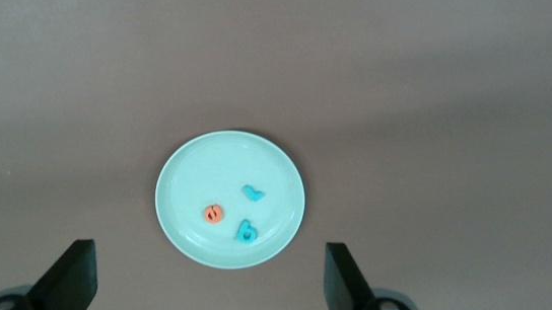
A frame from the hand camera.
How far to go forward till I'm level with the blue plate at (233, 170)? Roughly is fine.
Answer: About 36 cm.
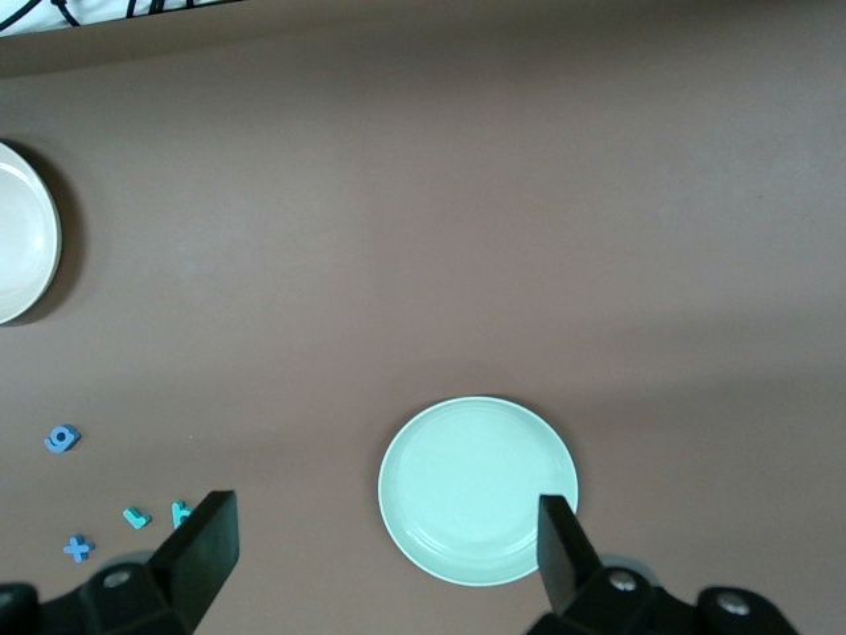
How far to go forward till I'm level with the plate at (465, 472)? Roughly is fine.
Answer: About 35 cm.
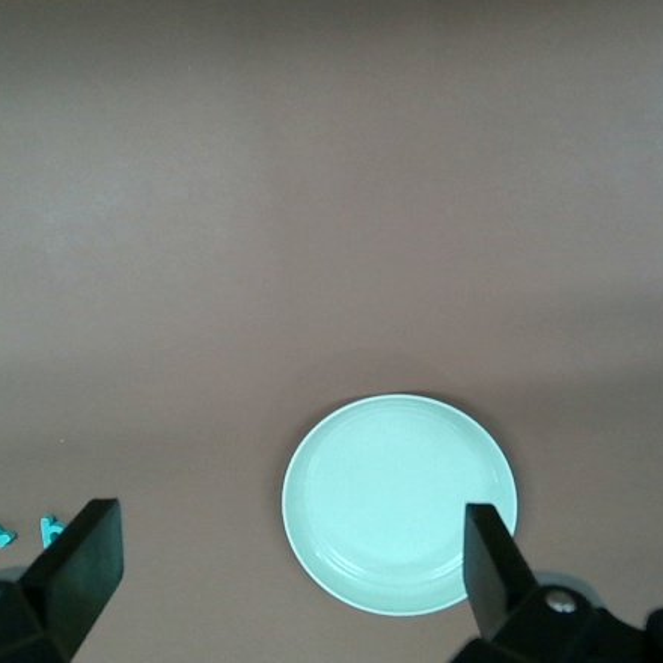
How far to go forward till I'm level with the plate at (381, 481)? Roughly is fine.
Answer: About 33 cm.
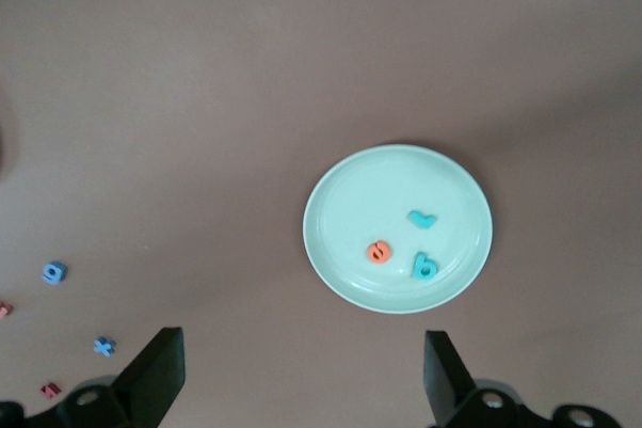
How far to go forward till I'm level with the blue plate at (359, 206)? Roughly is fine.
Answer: About 29 cm.
